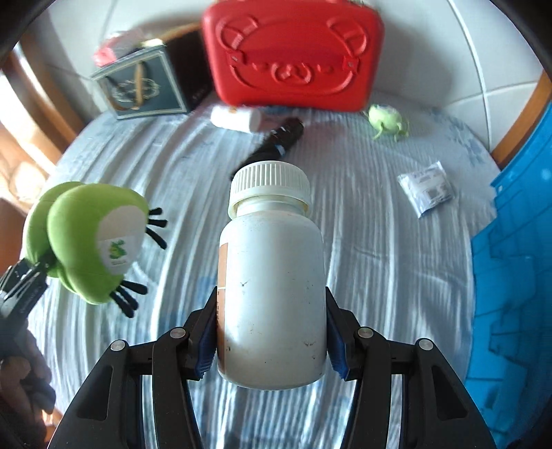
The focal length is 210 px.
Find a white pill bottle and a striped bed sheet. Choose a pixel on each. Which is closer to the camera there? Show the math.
White pill bottle: pixel (273, 294), depth: about 8.0 cm
Striped bed sheet: pixel (380, 259), depth: about 25.4 cm
Depths: 8.0 < 25.4
Answer: white pill bottle
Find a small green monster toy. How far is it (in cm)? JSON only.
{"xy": [386, 121], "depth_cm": 29.9}
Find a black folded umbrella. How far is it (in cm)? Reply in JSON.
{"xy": [279, 140], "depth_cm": 29.7}
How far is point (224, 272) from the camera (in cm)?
8.9
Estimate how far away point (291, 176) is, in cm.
9.9
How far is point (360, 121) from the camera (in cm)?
35.3
